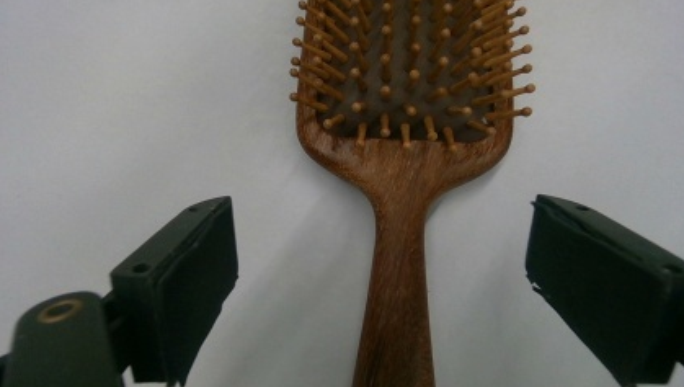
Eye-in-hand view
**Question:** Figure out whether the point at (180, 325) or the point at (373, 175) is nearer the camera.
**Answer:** The point at (180, 325).

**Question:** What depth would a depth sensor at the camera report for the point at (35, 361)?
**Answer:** 5 cm.

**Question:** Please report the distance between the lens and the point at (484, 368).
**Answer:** 12 cm.

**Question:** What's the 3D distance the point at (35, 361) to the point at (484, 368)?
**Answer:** 13 cm.

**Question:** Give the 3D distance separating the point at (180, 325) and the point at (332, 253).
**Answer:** 7 cm.

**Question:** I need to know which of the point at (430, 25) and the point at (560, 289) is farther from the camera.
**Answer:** The point at (430, 25).

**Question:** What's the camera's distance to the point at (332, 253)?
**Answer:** 14 cm.

